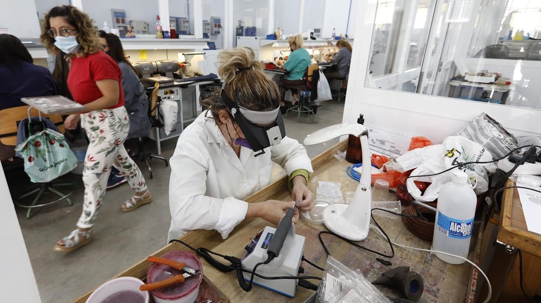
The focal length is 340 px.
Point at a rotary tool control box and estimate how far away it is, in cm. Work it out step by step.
Position in the image: (277, 264)
Opposite edges: (265, 227), (285, 294)
Size in the image = √((285 - 265)² + (294 - 227)²) = 70 px
Real size ≈ 17.6 cm
Depth = focal length × real size / size in the image = 340 × 17.6 / 70 = 85.5 cm
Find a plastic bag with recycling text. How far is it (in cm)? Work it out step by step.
Position in the image: (445, 161)
Opposite edges: (402, 168), (492, 159)
Size in the image = √((492 - 402)² + (168 - 159)²) = 90 px
Real size ≈ 32.9 cm
Depth = focal length × real size / size in the image = 340 × 32.9 / 90 = 124.3 cm
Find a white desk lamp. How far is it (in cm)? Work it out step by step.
Position in the image: (362, 196)
Opposite edges: (342, 124), (355, 240)
Size in the image = √((355 - 342)² + (240 - 124)²) = 117 px
Real size ≈ 36.9 cm
Depth = focal length × real size / size in the image = 340 × 36.9 / 117 = 107.2 cm
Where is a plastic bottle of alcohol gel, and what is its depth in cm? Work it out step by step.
Position in the image: (455, 218)
Opposite edges: (449, 261), (459, 170)
Size in the image = √((459 - 449)² + (261 - 170)²) = 92 px
Real size ≈ 25.4 cm
Depth = focal length × real size / size in the image = 340 × 25.4 / 92 = 93.9 cm
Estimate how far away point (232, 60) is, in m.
1.064
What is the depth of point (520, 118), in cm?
140.9
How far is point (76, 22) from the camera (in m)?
1.765
